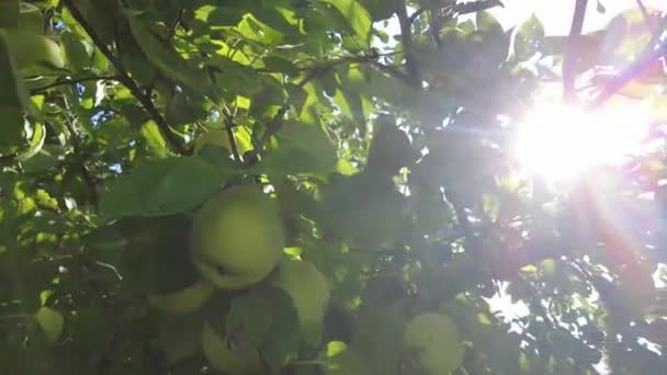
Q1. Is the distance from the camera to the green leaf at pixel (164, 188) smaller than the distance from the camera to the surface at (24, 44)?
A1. yes

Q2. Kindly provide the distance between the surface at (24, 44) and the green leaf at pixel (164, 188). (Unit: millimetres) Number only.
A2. 204

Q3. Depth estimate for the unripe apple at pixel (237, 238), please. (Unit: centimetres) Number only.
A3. 72.0

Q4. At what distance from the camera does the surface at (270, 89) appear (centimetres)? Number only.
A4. 83.6

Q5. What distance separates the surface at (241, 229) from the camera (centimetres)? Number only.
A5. 72.2

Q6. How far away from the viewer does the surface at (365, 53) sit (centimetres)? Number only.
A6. 84.3

